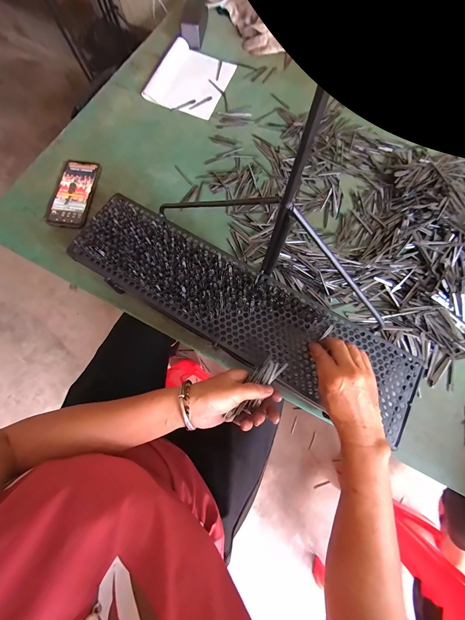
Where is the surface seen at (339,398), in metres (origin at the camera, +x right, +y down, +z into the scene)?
(0.128, 0.107, 0.283)

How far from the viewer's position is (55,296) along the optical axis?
1079 mm

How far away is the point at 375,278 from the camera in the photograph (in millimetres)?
469

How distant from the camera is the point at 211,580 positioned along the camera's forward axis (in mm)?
208

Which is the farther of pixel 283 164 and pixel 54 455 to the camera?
pixel 283 164

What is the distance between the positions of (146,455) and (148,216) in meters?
0.385

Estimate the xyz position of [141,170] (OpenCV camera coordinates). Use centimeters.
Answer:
(-20.6, -31.3, 53.1)

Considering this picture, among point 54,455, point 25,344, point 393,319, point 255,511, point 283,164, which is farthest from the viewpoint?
point 25,344

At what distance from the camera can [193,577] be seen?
0.200 metres

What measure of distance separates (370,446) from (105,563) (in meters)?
0.276

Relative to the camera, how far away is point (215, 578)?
21.5cm

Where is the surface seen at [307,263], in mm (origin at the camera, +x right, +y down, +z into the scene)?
(147, -91, 472)

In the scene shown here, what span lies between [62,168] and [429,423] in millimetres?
909

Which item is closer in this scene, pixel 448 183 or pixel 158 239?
pixel 158 239

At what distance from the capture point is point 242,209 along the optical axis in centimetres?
51.4

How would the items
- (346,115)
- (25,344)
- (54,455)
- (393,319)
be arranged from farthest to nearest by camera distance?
(25,344)
(346,115)
(393,319)
(54,455)

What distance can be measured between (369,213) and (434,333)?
0.280m

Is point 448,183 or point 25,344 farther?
point 25,344

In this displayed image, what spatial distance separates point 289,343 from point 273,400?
0.095 m

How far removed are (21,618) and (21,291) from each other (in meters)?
1.303

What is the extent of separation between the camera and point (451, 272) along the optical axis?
45.6cm

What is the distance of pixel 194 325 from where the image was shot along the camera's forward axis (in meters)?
0.375

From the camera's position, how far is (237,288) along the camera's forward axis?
1.288 feet
